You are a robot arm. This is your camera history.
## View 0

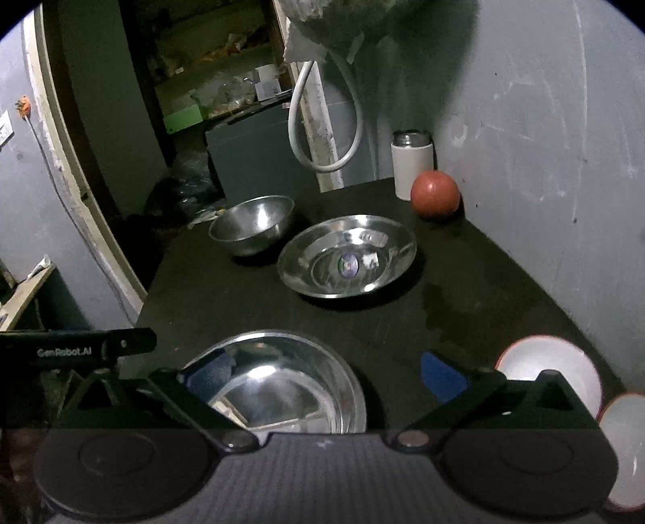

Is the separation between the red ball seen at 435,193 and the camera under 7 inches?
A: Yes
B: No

B

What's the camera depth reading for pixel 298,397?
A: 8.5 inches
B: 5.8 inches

A

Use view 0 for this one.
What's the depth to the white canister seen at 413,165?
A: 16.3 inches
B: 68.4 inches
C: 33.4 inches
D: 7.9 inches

A

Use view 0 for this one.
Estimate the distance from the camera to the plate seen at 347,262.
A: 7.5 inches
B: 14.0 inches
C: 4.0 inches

B

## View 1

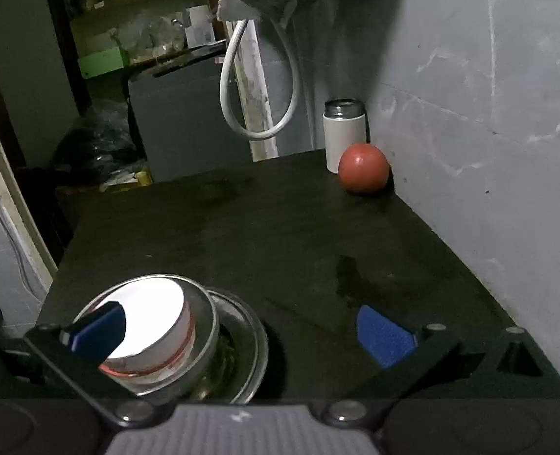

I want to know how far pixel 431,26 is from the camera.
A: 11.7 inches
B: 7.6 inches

A

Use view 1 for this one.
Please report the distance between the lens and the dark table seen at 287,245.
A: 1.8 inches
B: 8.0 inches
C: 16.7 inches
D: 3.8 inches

C

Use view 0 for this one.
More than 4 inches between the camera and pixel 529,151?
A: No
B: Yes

B

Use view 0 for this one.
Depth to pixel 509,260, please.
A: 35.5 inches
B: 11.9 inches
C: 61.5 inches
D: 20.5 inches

B

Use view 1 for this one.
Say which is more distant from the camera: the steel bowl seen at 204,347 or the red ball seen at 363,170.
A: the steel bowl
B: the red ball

B

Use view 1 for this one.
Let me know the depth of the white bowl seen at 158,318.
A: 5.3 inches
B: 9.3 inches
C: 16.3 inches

B

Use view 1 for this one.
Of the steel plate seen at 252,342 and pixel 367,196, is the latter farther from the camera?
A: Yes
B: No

A

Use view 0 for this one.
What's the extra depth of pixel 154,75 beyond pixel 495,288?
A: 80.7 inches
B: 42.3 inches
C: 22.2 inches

B

